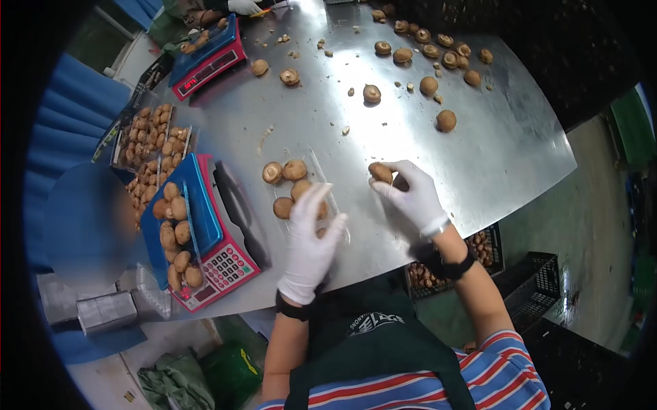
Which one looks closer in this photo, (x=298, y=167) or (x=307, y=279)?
(x=307, y=279)

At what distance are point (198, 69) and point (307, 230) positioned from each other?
0.670 m

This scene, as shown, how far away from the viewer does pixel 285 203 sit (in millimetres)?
393

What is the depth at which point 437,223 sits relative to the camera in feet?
0.945

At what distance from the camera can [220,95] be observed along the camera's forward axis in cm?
51.5

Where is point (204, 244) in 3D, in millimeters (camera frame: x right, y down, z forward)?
(-273, 71, 341)

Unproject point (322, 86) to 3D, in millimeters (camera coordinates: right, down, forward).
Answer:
(-53, -304, 458)

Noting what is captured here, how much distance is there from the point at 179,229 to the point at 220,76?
54.8 centimetres

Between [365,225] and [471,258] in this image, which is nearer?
[471,258]

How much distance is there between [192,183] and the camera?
351mm

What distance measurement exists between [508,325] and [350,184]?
16.35 inches

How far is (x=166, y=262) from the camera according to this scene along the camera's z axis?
0.325 metres

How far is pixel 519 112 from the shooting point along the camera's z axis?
387 millimetres

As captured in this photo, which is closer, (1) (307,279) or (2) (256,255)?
(1) (307,279)

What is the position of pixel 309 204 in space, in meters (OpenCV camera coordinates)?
(-0.047, -0.005, 0.285)

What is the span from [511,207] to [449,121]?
0.249m

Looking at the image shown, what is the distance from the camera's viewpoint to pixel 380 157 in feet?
1.389

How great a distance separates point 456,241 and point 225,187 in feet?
1.636

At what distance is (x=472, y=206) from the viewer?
39.2 centimetres

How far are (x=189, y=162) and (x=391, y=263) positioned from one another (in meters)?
0.481

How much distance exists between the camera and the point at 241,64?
1.662 feet
